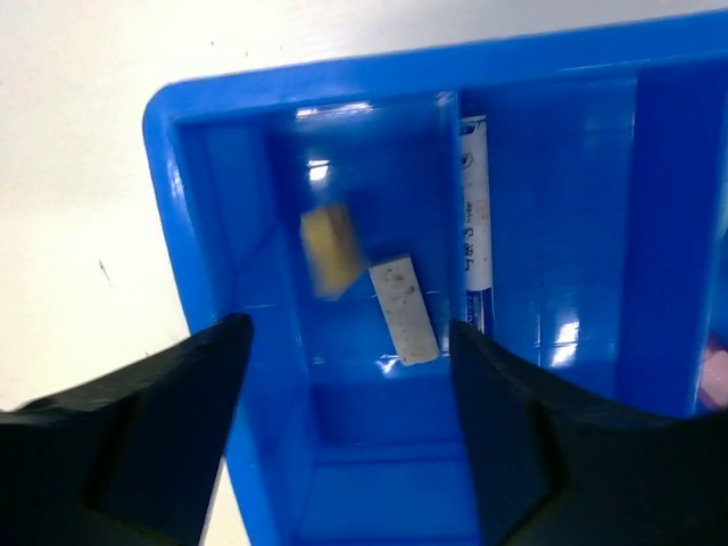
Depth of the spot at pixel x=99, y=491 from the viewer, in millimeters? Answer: 70 mm
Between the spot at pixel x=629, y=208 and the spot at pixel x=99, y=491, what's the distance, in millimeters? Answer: 215 mm
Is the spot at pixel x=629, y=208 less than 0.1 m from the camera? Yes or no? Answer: no
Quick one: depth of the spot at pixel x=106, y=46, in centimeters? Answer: 19.5 cm
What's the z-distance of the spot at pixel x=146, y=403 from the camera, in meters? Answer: 0.084 m
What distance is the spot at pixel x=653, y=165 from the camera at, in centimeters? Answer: 17.7 cm
